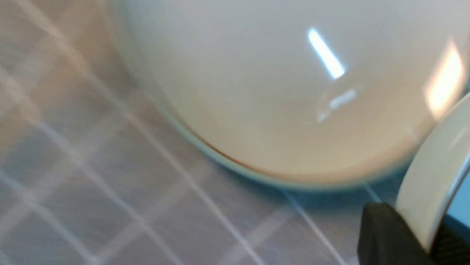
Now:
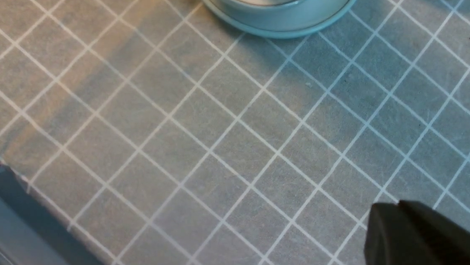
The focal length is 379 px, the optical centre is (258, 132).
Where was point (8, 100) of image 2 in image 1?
out of view
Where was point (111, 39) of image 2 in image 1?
[25, 128]
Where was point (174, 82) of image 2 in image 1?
[112, 214]
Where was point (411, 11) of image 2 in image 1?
out of view
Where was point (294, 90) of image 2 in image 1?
[298, 258]
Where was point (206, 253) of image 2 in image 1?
out of view
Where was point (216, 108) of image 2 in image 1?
[171, 264]
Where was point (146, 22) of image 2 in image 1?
[83, 109]
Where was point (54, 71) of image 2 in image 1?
out of view
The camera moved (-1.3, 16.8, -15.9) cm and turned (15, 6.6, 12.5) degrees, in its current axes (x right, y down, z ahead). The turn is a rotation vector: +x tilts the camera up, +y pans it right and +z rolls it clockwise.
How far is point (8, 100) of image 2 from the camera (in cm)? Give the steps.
Same point in image 1: out of view, so can't triangulate
Estimated depth ~ 33.0 cm
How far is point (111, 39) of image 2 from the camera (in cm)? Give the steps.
Same point in image 1: (25, 128)
Lens distortion: small
Without the rotation = (25, 128) rotated by (-15, -6.6, -12.5) degrees = (-38, 297)
Parallax in y = 297 - 39 = 258 px
Pixels from centre = 297 - 132 = 165 px
Depth = (focal length * move down - pixels from centre * move ahead) / parallax = (379 * 16.8 - 165 * (-15.9)) / 258 = (6367.2 - (-2623.5)) / 258 = 8990.7 / 258 = 34.8 cm
